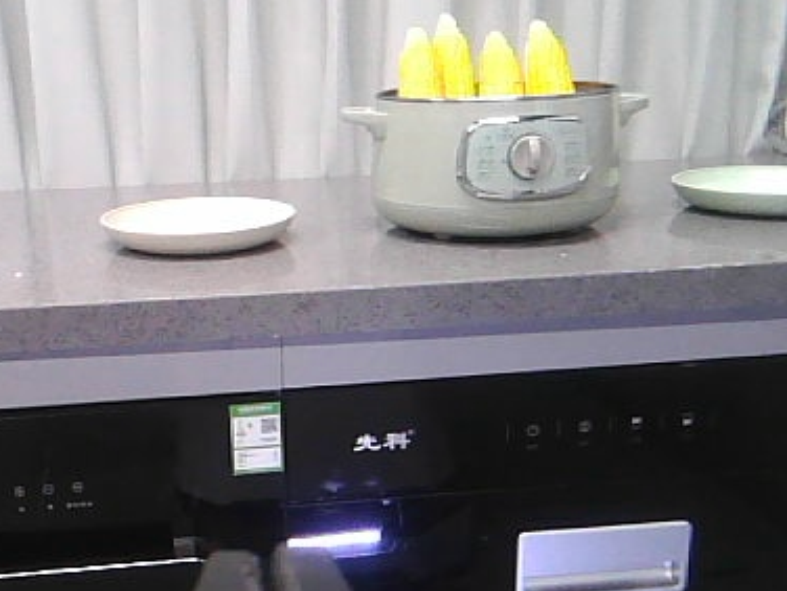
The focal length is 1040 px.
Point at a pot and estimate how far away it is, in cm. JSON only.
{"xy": [480, 164], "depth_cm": 94.3}
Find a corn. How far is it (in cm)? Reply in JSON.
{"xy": [499, 66], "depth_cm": 110.4}
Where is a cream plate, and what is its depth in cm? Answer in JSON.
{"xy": [781, 195], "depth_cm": 102.8}
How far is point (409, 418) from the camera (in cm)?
90.9
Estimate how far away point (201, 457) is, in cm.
90.1
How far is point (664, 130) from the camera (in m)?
1.499
